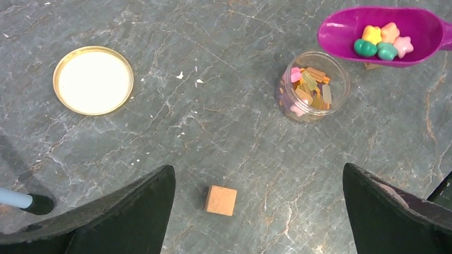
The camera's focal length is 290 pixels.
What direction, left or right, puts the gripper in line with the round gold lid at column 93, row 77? left
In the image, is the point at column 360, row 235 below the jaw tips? yes
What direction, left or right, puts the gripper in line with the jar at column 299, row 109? right
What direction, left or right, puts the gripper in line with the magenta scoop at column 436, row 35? right
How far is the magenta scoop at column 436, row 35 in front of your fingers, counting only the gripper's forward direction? 0.178 m
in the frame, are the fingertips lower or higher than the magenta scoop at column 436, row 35 lower
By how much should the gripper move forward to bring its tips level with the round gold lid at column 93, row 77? 0.192 m
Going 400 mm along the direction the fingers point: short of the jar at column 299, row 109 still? no
